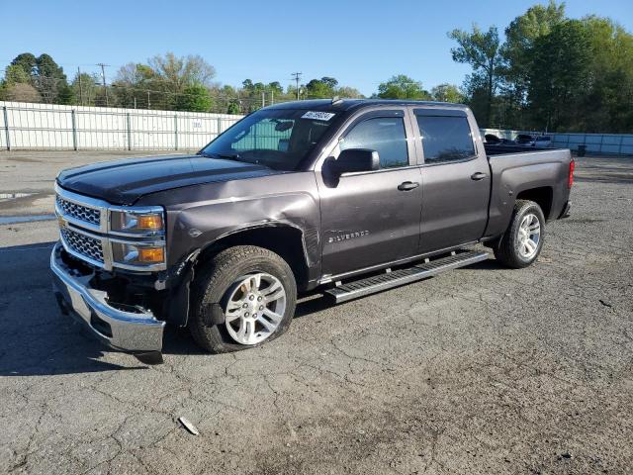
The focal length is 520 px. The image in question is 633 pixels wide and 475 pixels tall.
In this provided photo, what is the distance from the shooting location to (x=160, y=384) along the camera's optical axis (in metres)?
3.46

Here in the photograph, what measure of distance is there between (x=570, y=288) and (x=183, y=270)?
431 centimetres

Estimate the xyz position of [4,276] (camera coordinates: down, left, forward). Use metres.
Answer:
(0.42, 3.35, 5.56)

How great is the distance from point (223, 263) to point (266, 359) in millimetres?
804

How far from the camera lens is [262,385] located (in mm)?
3482

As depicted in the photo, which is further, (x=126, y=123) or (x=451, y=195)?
(x=126, y=123)

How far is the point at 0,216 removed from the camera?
29.9 ft

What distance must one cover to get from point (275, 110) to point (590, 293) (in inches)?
152

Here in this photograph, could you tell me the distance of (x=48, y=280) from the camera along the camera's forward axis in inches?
216

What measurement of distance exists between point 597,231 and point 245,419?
26.4 ft

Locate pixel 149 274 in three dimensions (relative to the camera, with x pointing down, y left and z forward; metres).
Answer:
(0.25, 1.11, 3.47)

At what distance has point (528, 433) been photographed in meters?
3.01

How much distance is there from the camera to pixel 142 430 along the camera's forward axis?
9.66 feet

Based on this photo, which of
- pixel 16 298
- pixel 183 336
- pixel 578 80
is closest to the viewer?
pixel 183 336

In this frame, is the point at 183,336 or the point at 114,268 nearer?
the point at 114,268

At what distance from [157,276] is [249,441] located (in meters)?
1.26

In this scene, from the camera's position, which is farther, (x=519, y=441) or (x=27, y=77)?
(x=27, y=77)

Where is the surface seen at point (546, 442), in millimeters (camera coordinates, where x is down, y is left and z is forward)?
(1154, -1293, 2916)

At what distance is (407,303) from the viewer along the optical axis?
5129 millimetres

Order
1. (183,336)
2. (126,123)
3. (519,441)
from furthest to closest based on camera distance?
(126,123) > (183,336) > (519,441)

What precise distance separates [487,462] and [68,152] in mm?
31640

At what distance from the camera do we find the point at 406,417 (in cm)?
315

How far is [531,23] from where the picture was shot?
7581 cm
